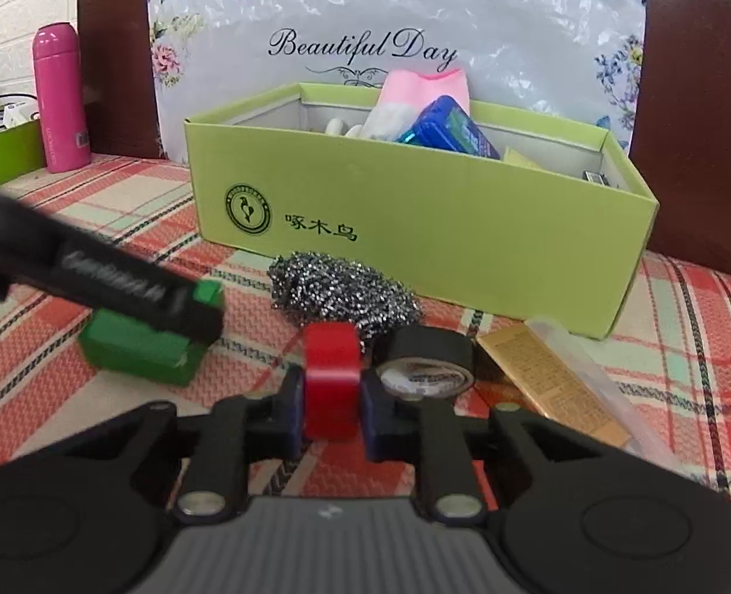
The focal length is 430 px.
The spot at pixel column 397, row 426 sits 9.8 centimeters from the camera.
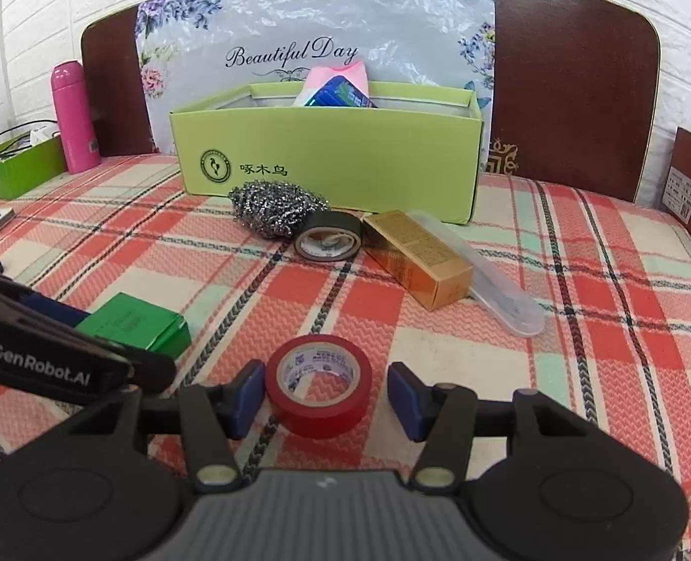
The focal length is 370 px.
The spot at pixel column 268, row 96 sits 42.1 centimeters from the camera.
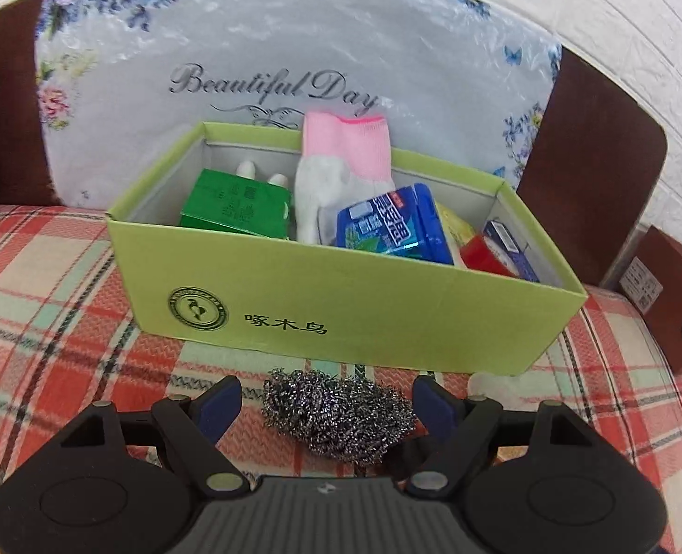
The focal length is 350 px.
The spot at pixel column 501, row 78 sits 24.0 centimeters from the camera.
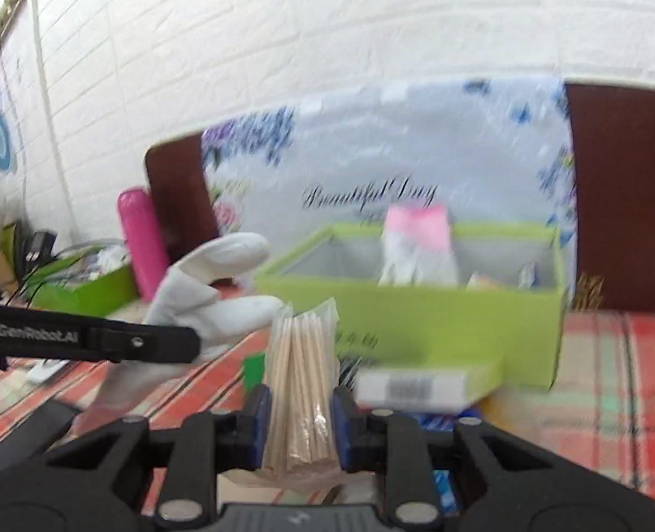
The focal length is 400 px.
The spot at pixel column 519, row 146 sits 37.1 centimeters from the camera.
